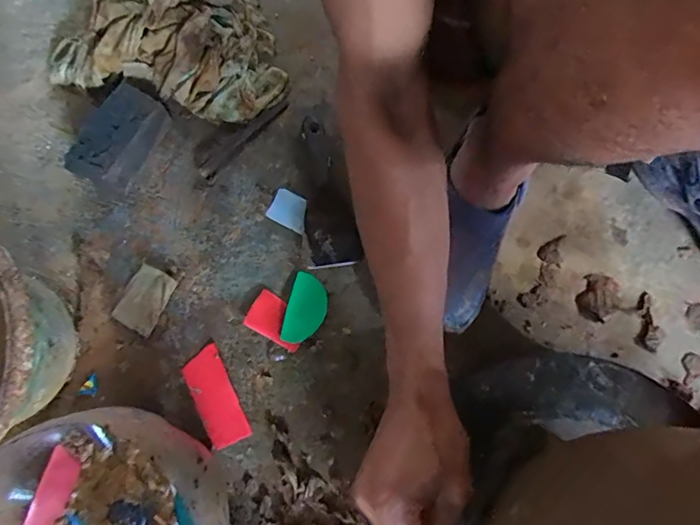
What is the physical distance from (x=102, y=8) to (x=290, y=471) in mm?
587

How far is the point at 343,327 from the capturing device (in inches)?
21.31

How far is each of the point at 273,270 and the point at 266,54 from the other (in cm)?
28.1

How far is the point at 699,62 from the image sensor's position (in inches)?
5.36

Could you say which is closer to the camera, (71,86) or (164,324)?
(164,324)

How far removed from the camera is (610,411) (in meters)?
0.43

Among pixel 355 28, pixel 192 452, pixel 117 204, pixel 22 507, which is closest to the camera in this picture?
pixel 355 28

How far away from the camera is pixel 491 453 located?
0.43 m

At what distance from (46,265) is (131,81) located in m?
0.25

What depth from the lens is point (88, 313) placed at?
1.777ft

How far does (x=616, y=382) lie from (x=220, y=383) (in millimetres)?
412

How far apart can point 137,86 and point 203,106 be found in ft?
0.26

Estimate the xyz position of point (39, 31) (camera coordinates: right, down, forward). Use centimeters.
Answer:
(-42.4, -31.4, 61.8)

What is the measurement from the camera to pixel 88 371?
0.53 m

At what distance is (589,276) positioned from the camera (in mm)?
553

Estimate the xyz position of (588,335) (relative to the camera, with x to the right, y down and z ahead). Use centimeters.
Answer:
(27.3, 8.4, 53.9)

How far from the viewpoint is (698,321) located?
0.54 metres

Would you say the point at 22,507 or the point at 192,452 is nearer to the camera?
the point at 192,452

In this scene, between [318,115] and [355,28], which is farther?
[318,115]

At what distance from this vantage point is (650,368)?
0.53 m

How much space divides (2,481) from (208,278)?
28.7 centimetres

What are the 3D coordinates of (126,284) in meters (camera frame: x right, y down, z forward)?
(-0.273, 0.027, 0.551)

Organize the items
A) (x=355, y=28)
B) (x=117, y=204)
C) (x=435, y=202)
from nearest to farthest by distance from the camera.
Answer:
1. (x=355, y=28)
2. (x=435, y=202)
3. (x=117, y=204)
